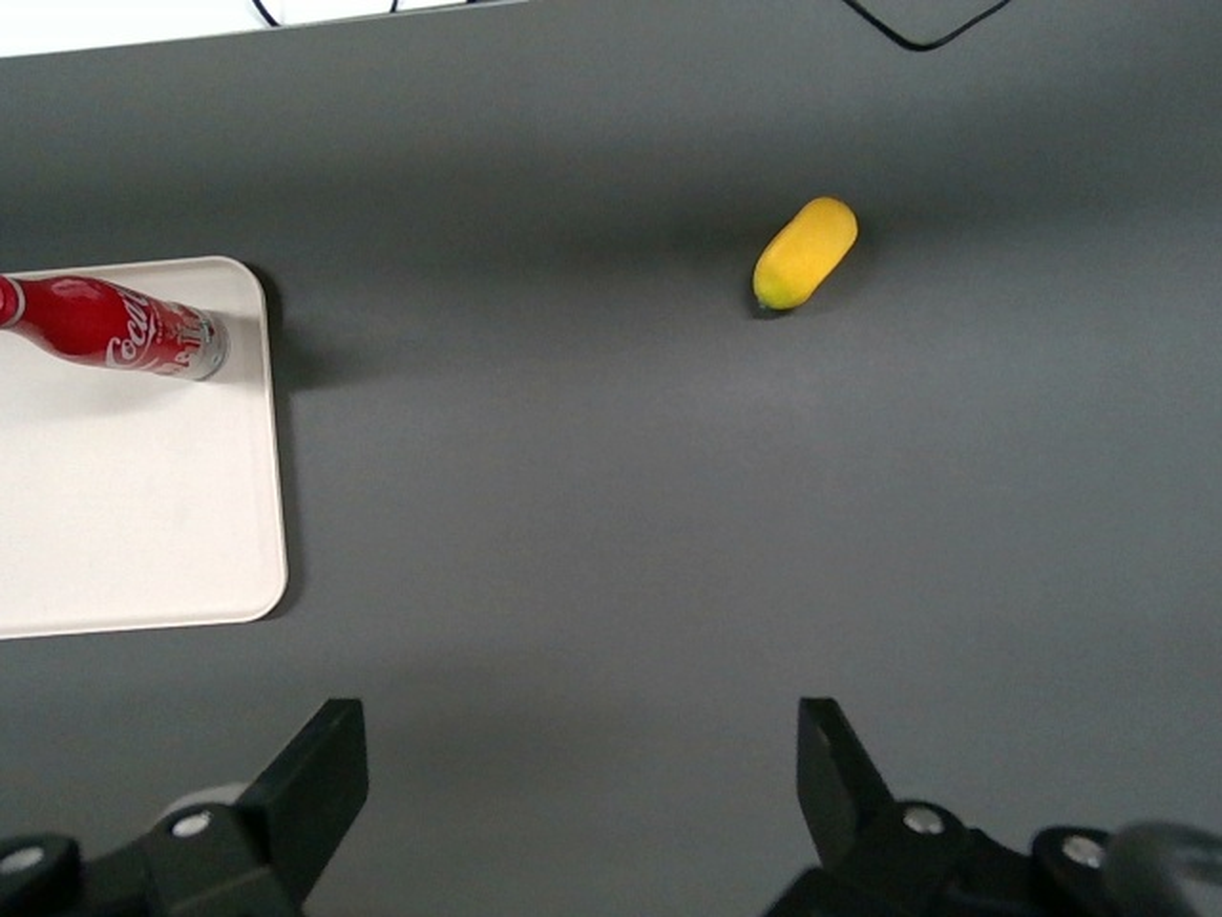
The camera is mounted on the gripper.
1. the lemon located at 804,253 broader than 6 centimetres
no
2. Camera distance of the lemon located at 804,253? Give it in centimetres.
48.5 centimetres
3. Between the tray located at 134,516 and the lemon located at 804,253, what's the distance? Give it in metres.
0.520 metres
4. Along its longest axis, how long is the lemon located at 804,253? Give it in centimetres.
8.7 centimetres
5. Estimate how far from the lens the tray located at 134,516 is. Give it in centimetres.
54.5 centimetres
